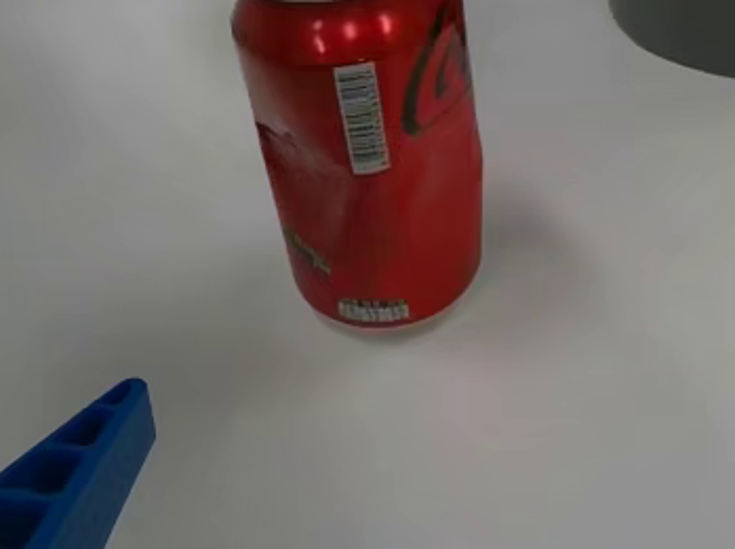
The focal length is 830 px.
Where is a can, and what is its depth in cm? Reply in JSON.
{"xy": [356, 70], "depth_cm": 22.2}
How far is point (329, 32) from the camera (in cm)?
21.9
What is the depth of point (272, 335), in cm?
28.4
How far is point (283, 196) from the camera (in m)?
0.26
